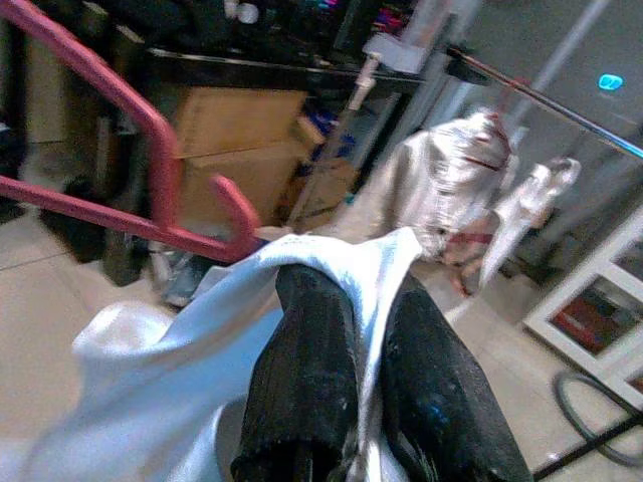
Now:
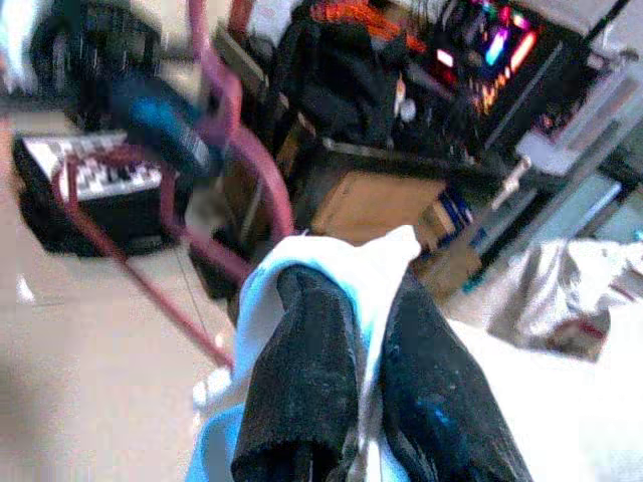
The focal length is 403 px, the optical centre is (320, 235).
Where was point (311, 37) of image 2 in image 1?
out of view
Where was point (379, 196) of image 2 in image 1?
[236, 113]
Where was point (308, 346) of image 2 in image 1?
on the gripper
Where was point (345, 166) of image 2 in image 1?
[185, 80]
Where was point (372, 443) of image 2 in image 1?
moved
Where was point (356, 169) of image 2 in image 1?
[202, 84]
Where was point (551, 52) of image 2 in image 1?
out of view
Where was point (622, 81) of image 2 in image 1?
out of view
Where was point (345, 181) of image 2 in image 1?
[193, 98]
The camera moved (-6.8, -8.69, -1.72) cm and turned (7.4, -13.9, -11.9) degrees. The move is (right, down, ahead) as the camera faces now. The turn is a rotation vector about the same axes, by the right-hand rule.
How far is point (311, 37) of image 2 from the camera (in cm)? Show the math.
Match in image 1: out of view, so can't triangulate
Depth by eye ≈ 92.8 cm
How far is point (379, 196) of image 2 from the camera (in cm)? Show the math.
Match in image 1: (236, 113)
Lens distortion: small
Corrected for the turn = (236, 113) rotated by (-7.4, 13.9, 11.9) degrees = (356, 165)
Parallax in y = 165 - 196 = -31 px
Pixels from centre = 165 - 235 = -70 px
Depth = (focal length · move down - pixels from centre · move ahead) / parallax = (403 · (-8.69) - (-70) · (-1.72)) / (-31) = (-3502.07 - 120.4) / (-31) = -3622.47 / (-31) = 116.9 cm
